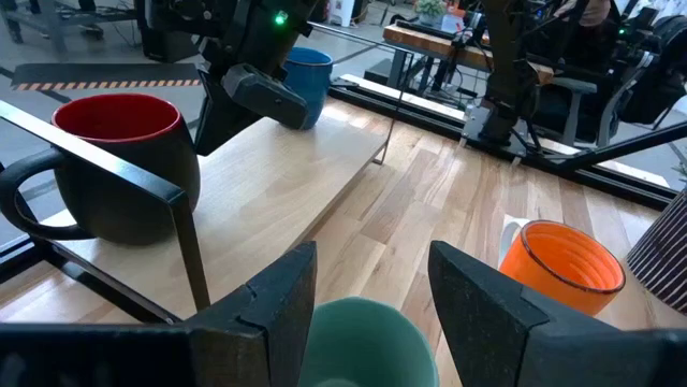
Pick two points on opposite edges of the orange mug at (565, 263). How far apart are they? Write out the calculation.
Real size ≈ 12.4 cm
Endpoints: (502, 232), (618, 290)
Size in the image = √((618 - 502)² + (290 - 232)²) = 130 px
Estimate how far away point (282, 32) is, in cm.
26.5
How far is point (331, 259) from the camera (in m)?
0.39
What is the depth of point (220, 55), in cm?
26.5
